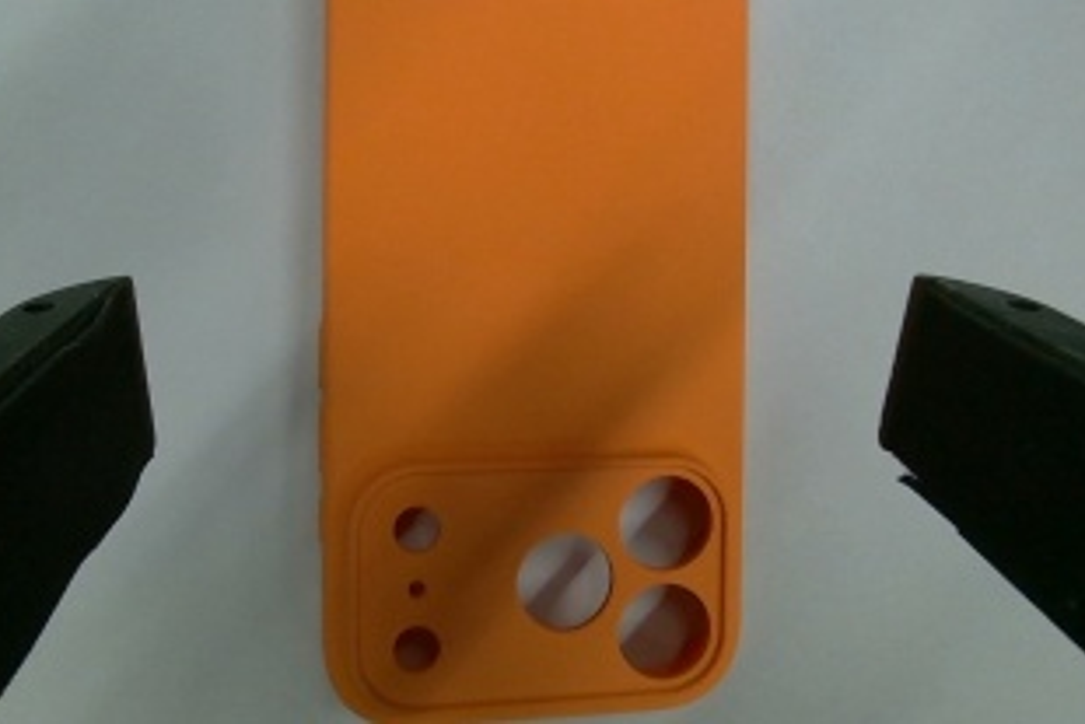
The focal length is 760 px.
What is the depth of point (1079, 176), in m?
0.159
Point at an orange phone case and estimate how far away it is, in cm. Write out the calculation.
Pixel: (533, 236)
Edges: (323, 304), (743, 304)
Size in pixels = 743 − 323 = 420 px
Actual size ≈ 7.4 cm
Depth = focal length × actual size / size in pixels = 760 × 7.4 / 420 = 13.4 cm
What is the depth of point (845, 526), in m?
0.152
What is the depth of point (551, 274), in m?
0.130
